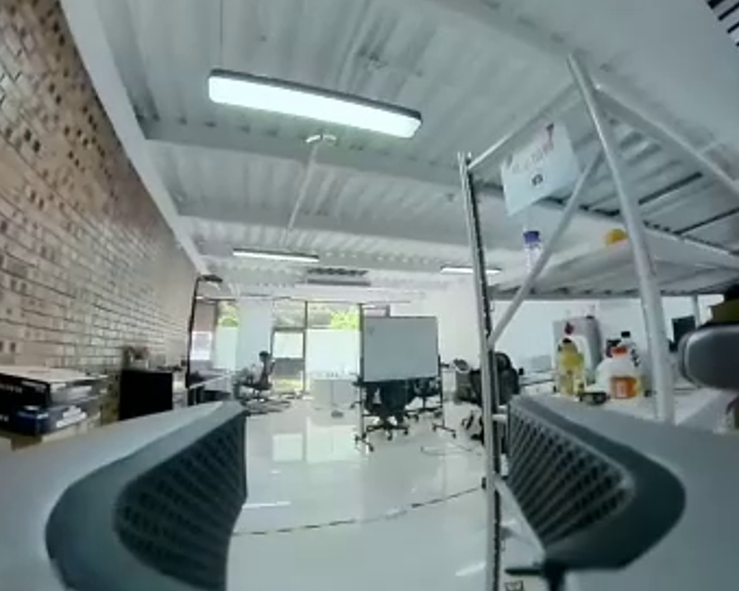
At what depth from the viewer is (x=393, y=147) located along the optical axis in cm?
256.6

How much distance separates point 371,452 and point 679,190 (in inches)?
145.39

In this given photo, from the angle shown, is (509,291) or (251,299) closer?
(509,291)

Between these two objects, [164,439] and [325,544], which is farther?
[325,544]

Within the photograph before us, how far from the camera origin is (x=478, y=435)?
401.4 cm

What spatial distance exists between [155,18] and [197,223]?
10.037ft

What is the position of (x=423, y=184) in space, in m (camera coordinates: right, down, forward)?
(0.494, -0.989, 2.817)

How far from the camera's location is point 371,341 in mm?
4289

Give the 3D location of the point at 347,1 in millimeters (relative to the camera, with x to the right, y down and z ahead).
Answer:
(-113, -1423, 1224)

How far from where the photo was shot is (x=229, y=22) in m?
1.313

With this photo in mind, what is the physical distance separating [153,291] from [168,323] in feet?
2.492

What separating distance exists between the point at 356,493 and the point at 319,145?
9.484 ft

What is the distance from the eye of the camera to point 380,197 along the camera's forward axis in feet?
11.232

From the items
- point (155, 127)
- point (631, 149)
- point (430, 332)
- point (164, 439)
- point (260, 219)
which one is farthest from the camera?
point (430, 332)

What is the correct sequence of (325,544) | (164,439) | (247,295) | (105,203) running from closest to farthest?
1. (164,439)
2. (105,203)
3. (325,544)
4. (247,295)

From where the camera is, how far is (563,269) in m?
0.871

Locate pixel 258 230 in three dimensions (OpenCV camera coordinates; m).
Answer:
(-1.510, -0.858, 4.281)

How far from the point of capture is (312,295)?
14.038 feet

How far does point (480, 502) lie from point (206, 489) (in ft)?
9.724

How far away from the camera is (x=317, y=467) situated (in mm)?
3226

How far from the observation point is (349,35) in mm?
1446

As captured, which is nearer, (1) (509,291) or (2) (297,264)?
(1) (509,291)

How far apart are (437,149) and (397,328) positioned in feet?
8.122
